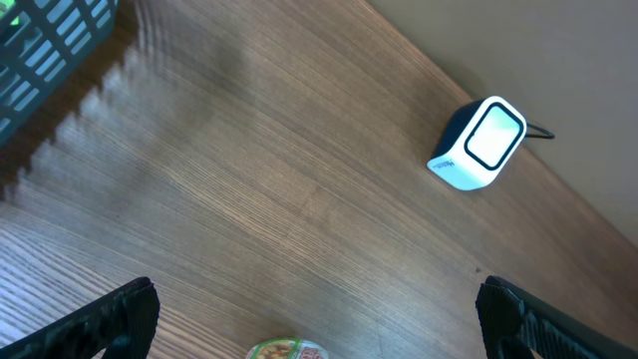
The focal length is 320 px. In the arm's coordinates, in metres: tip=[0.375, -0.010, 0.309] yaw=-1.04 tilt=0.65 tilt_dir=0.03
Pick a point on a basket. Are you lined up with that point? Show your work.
Basket: at (54, 30)
Spot straight below the gripper: (226, 232)
Offset right in the picture ≈ -0.155 m
Offset up in the picture ≈ 0.173 m
Picture right, in the arm's axes = (cos(yaw), sin(yaw)) = (cos(-1.04), sin(-1.04)) = (0.506, -0.862)
Picture up, in the arm's axes = (-sin(yaw), cos(yaw)) = (0.862, 0.506)
Move = offset right · picture right + offset up · picture up = -0.155 · (0.506, -0.862) + 0.173 · (0.862, 0.506) = (0.071, 0.221) m
Target = tip + move = (0.375, -0.010) + (0.071, 0.221) = (0.446, 0.211) m
Distance to move = √(0.071² + 0.221²) = 0.232 m
Lined up (within 0.02 m)? 0.232 ≥ 0.02, so no
